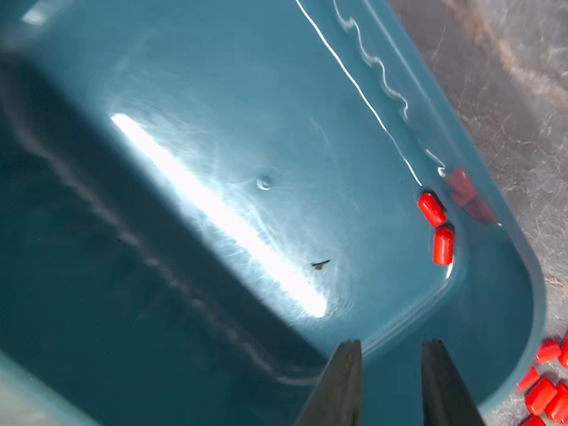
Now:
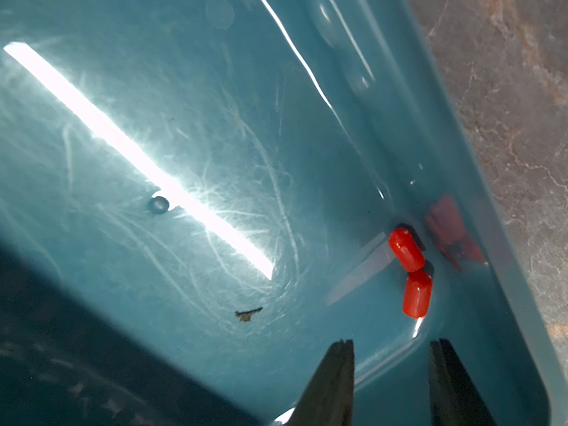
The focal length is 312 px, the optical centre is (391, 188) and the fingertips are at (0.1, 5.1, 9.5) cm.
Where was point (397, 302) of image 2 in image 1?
[428, 253]
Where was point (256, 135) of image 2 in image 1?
[324, 131]
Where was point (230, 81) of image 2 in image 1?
[307, 97]
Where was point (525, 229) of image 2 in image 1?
[526, 194]
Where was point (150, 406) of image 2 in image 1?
[253, 339]
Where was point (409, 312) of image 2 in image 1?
[437, 260]
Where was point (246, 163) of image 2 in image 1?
[318, 151]
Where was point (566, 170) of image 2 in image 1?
[552, 143]
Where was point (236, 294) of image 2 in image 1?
[312, 249]
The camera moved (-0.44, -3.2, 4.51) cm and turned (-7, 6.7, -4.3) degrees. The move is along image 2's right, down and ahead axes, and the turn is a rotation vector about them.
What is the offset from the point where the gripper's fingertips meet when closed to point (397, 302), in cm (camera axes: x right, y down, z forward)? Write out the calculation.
Match in image 1: (428, 253)
Lens distortion: small
With the camera's turn undone = (428, 253) rotated by (7, -6.7, 4.3) degrees = (388, 215)
Disparity in y = 215 - 302 = -87 px
Pixels from centre = 215 - 188 = 27 px
Depth = (focal length * move down - pixels from centre * move ahead) / disparity = (312 * (-3.2) - 27 * 4.51) / (-87) = (-998.4 - 121.77) / (-87) = -1120.17 / (-87) = 12.9 cm
Right of the camera ~ 0.3 cm
Down from the camera ~ 4.4 cm
From the fingertips = (right, down, depth) - fingertips = (0.3, 4.4, 12.9) - (0.1, 5.1, 9.5) = (0.2, -0.7, 3.4) cm
Would closing now pinch that exact spot? no
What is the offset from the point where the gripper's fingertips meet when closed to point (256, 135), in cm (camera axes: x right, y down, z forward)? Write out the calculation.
Match in image 1: (324, 131)
Lens distortion: small
With the camera's turn undone = (324, 131) rotated by (7, -6.7, 4.3) degrees = (288, 81)
Disparity in y = 81 - 135 = -54 px
Pixels from centre = 81 - 188 = -107 px
Depth = (focal length * move down - pixels from centre * move ahead) / disparity = (312 * (-3.2) - (-107) * 4.51) / (-54) = (-998.4 - (-482.57)) / (-54) = -515.83 / (-54) = 9.6 cm
Right of the camera = (x - centre x) * depth / focal length = (256 - 391) * 9.6 / 312 = -4.2 cm
Down from the camera = (y - centre y) * depth / focal length = (135 - 188) * 9.6 / 312 = -1.6 cm
From the fingertips = (right, down, depth) - fingertips = (-4.2, -1.6, 9.6) - (0.1, 5.1, 9.5) = (-4.3, -6.7, 0.1) cm
Would closing now pinch that exact spot? no
